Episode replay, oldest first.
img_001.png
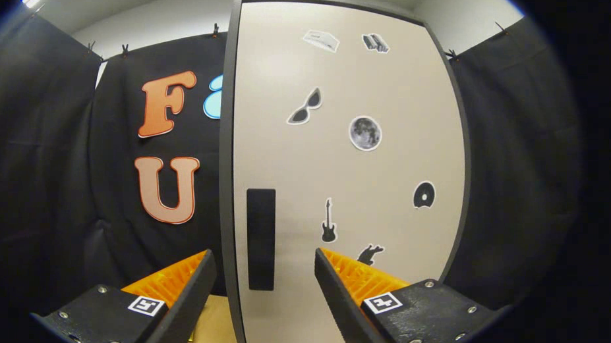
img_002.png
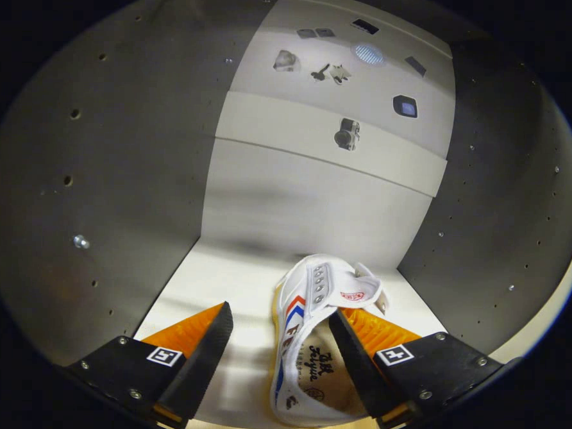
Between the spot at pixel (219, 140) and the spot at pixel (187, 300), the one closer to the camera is the spot at pixel (187, 300).
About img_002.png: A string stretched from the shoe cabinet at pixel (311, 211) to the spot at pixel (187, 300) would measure 19.6 cm.
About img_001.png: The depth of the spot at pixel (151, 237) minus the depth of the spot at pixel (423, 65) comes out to 42.6 cm.
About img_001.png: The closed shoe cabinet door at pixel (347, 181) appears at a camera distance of 25.1 cm.
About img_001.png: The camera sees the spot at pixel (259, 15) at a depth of 23.8 cm.
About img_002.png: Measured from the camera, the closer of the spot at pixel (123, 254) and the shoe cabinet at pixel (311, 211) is the spot at pixel (123, 254).
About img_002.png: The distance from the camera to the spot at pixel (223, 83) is 18.8 cm.
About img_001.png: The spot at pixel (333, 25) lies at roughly 24.9 cm from the camera.
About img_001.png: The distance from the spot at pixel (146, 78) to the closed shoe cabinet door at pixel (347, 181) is 98.9 cm.
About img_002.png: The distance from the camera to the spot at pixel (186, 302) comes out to 16.7 cm.
